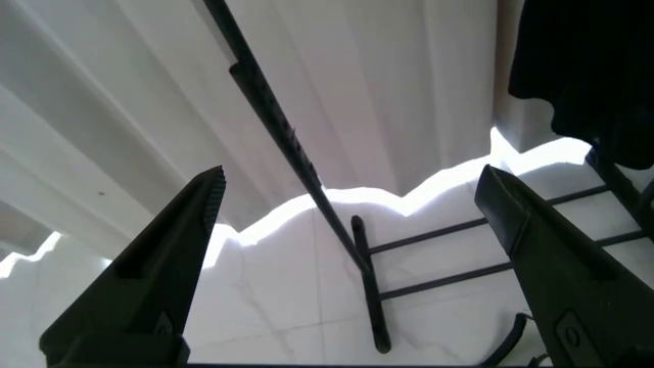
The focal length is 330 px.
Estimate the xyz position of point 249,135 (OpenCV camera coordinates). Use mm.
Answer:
(-203, -140, 915)

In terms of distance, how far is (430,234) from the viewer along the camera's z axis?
971mm

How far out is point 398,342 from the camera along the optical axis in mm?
840

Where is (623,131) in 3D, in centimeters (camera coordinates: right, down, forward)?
(52.2, -9.5, 56.5)

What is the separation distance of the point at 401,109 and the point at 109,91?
2.263 ft

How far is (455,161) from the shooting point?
3.371 feet

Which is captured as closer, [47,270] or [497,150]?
[497,150]

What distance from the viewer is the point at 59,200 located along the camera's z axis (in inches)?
38.07

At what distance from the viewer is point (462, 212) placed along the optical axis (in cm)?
97.7

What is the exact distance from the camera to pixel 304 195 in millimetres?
1169

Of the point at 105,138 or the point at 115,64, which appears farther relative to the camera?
the point at 105,138

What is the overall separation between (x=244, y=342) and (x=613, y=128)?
100.9cm

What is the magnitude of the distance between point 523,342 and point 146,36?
1061 millimetres

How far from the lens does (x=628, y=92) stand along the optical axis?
1.713 feet

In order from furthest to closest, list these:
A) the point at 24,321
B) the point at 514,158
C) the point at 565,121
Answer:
1. the point at 24,321
2. the point at 514,158
3. the point at 565,121

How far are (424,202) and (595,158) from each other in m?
0.483

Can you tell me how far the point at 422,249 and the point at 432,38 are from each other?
22.27 inches

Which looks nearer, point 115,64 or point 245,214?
point 115,64

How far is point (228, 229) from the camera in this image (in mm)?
1192

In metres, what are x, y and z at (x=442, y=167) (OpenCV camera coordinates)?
(0.374, -0.059, 1.032)

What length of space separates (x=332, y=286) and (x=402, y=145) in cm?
45.5

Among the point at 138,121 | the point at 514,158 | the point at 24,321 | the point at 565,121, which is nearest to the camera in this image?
the point at 565,121

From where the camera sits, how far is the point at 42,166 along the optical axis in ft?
2.826
